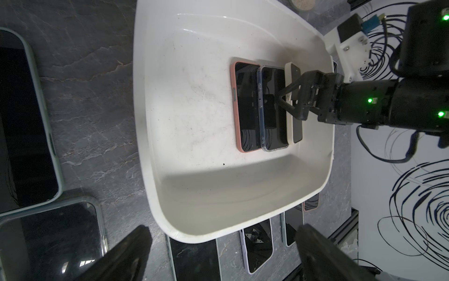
**Is the closest approach of the TCP's axis to the storage box at (193, 121) within 2 centimeters? Reply YES or NO.**
NO.

**So how far away from us is the storage box at (193, 121) in this picture?**
It's 23.8 centimeters away.

